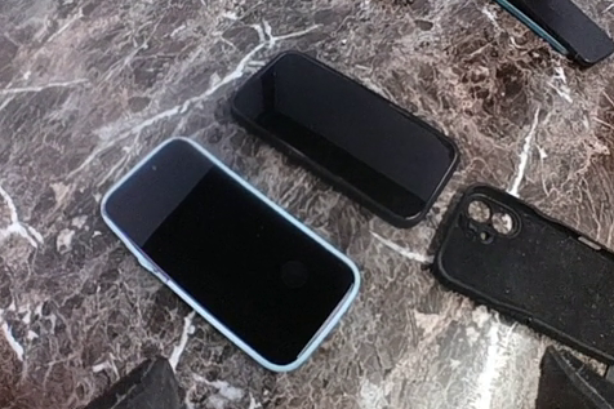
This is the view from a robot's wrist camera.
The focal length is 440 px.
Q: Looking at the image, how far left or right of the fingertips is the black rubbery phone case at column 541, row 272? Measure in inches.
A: Roughly 4.7 inches to the right for the black rubbery phone case at column 541, row 272.
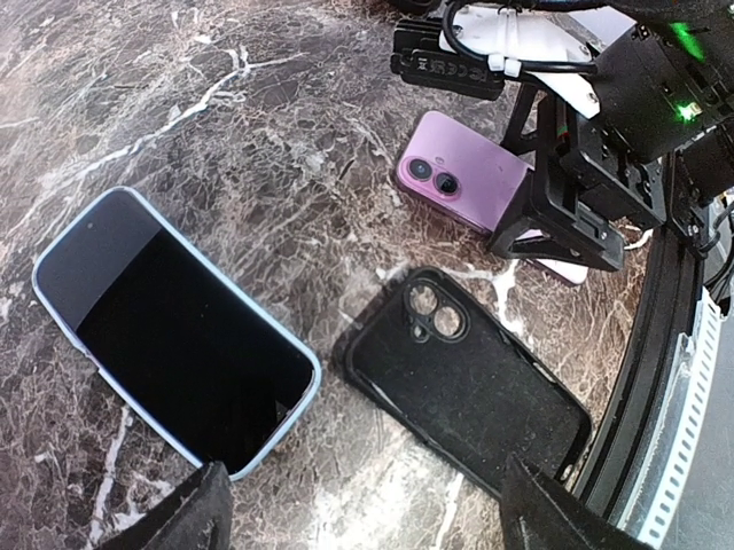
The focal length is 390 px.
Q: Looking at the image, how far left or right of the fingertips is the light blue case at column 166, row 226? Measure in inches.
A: Roughly 3.8 inches to the left for the light blue case.
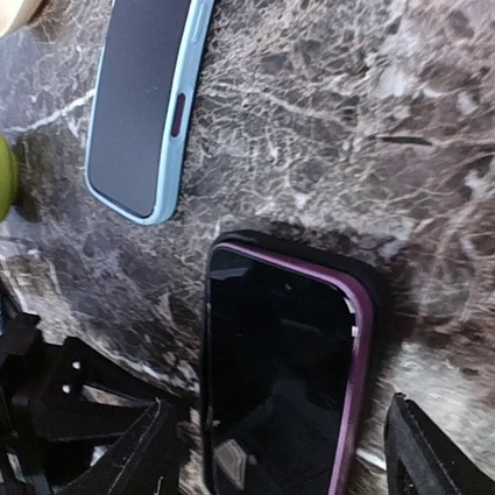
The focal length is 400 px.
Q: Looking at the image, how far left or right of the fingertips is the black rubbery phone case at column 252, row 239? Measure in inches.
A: Roughly 0.4 inches to the left for the black rubbery phone case at column 252, row 239.
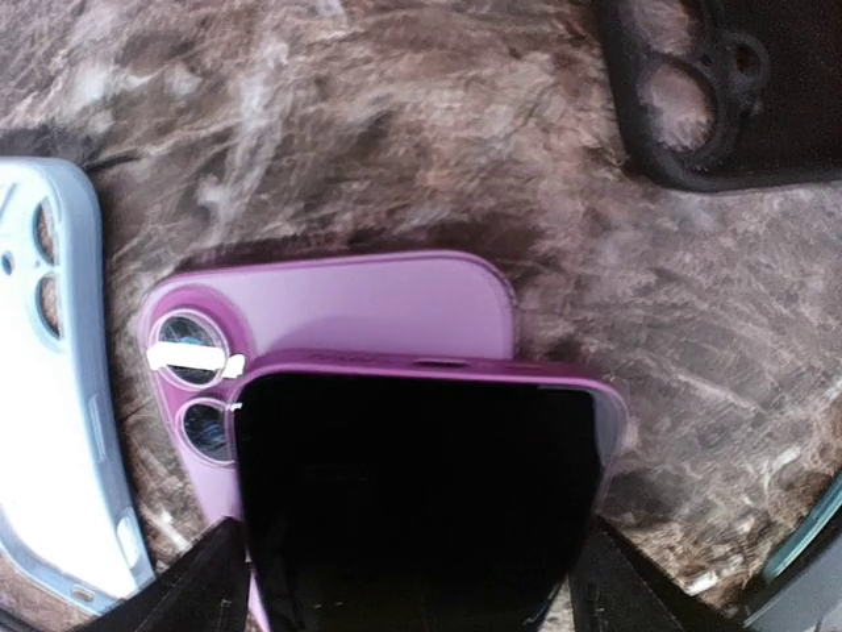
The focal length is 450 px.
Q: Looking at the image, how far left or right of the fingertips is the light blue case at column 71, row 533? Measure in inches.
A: Roughly 4.4 inches to the left for the light blue case at column 71, row 533.
